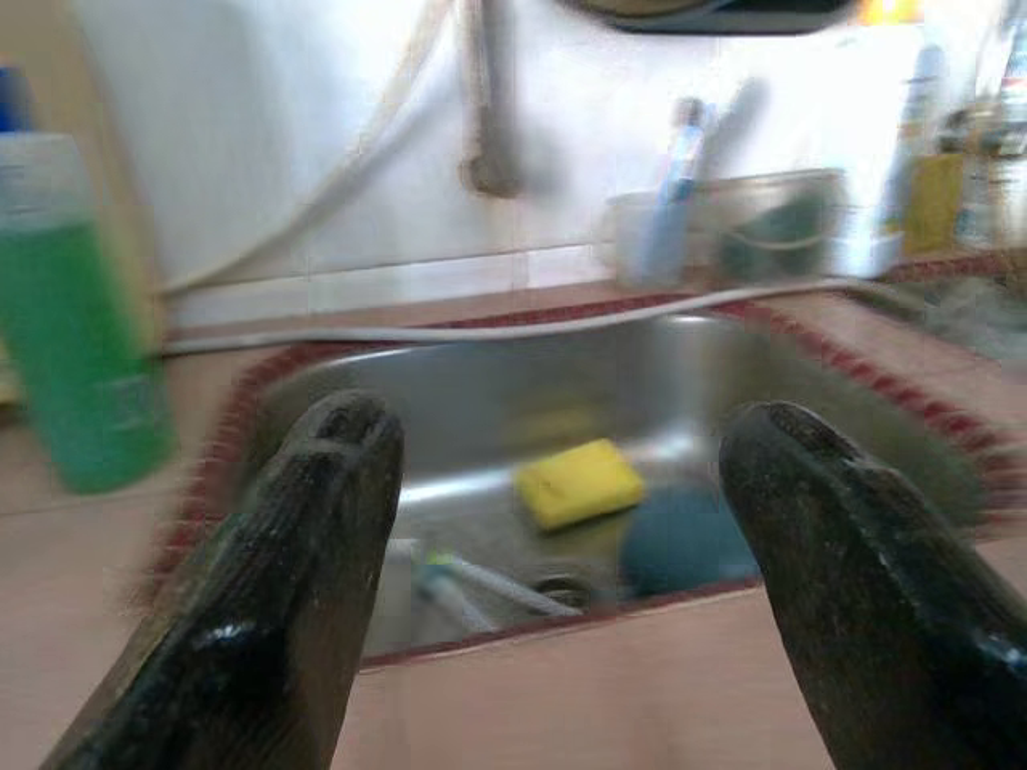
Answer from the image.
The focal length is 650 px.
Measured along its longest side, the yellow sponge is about 9.6 cm.
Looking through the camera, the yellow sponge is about 53.8 cm away.
